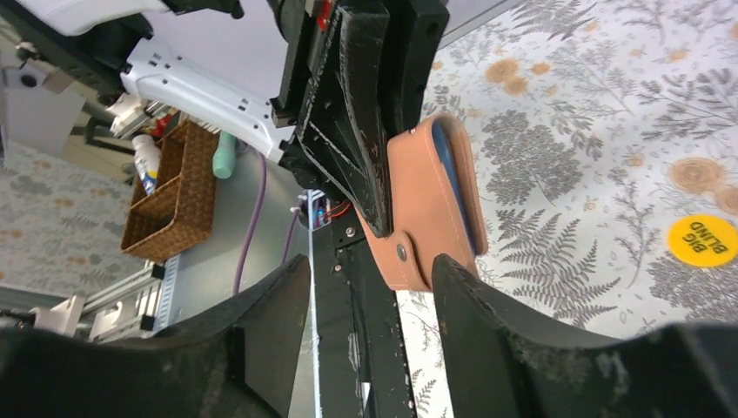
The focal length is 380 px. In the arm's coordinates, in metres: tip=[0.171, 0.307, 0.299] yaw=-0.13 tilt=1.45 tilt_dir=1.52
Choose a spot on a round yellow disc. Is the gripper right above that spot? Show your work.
Round yellow disc: at (703, 242)
Where the gripper would land: (526, 367)
Error right in the picture ≈ 0.172 m
Error up in the picture ≈ 0.089 m
Picture right, in the arm's axes = (cos(yaw), sin(yaw)) = (cos(-0.13), sin(-0.13)) = (0.992, -0.130)
Picture up, in the arm's axes = (-sin(yaw), cos(yaw)) = (0.130, 0.992)
Move = error right × picture right + error up × picture up = 0.172 × (0.992, -0.130) + 0.089 × (0.130, 0.992) = (0.182, 0.066) m
New position = tip + move = (0.171, 0.307) + (0.182, 0.066) = (0.353, 0.373) m
Length of the move = √(0.182² + 0.066²) = 0.194 m
Lined up (within 0.02 m)? 0.194 ≥ 0.02, so no
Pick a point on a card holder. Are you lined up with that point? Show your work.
Card holder: at (428, 213)
Where the gripper would land: (526, 367)
Error right in the picture ≈ 0.012 m (as if seen from straight overhead; perspective puts the point's pixel left of the landing spot)
Error up in the picture ≈ 0.036 m
Picture right, in the arm's axes = (cos(yaw), sin(yaw)) = (cos(-0.13), sin(-0.13)) = (0.992, -0.130)
Picture up, in the arm's axes = (-sin(yaw), cos(yaw)) = (0.130, 0.992)
Move = error right × picture right + error up × picture up = 0.012 × (0.992, -0.130) + 0.036 × (0.130, 0.992) = (0.017, 0.034) m
New position = tip + move = (0.171, 0.307) + (0.017, 0.034) = (0.188, 0.341) m
Length of the move = √(0.017² + 0.034²) = 0.038 m
Lined up (within 0.02 m)? 0.038 ≥ 0.02, so no
